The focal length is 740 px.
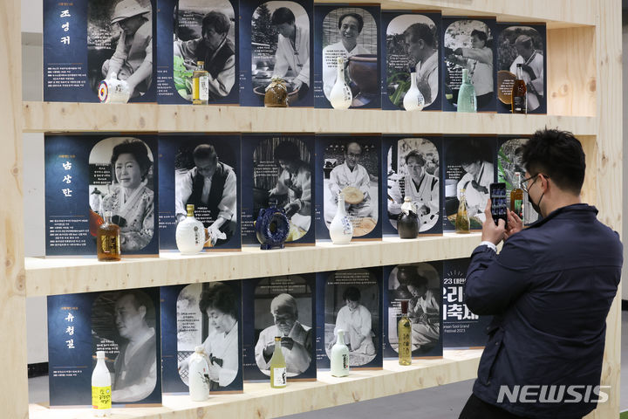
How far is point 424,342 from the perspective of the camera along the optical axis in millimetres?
3350

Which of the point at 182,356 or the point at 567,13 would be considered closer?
the point at 182,356

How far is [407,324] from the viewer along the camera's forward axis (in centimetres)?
325

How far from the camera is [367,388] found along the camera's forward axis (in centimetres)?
303

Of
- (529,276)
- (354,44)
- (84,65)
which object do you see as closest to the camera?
(529,276)

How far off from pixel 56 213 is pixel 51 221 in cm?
4

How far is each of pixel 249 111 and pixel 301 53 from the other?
0.42m

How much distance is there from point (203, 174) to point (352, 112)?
26.0 inches

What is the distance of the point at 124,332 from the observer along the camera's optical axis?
8.81 ft

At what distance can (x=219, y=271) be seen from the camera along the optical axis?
2688 mm

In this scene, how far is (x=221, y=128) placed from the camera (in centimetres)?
271

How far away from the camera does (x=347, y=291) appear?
3.18 meters

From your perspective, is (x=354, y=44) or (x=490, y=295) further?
(x=354, y=44)

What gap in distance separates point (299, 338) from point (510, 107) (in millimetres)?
1556

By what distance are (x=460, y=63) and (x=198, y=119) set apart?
139cm

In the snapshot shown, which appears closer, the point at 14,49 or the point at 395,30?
the point at 14,49

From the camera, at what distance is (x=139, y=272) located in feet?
8.37

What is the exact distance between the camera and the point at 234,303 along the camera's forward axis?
9.39 feet

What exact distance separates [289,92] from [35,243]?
337cm

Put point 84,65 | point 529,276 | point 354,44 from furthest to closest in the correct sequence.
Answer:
1. point 354,44
2. point 84,65
3. point 529,276

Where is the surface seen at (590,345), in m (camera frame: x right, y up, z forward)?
(0.81, -0.40, 2.17)

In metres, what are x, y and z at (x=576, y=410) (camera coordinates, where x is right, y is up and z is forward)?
(0.78, -0.59, 2.18)

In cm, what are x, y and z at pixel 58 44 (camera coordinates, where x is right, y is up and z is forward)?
(-91, 58, 261)
